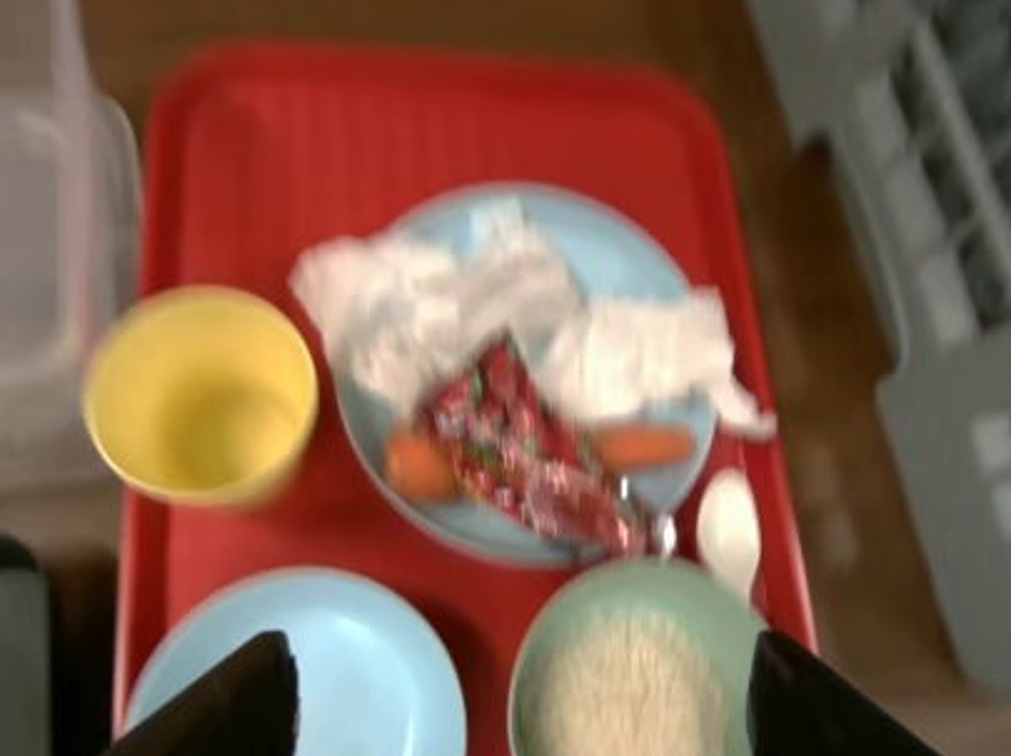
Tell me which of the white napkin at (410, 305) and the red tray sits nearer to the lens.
the white napkin
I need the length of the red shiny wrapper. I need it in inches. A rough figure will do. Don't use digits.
four inches
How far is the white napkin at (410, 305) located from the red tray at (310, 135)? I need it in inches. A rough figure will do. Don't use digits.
five inches
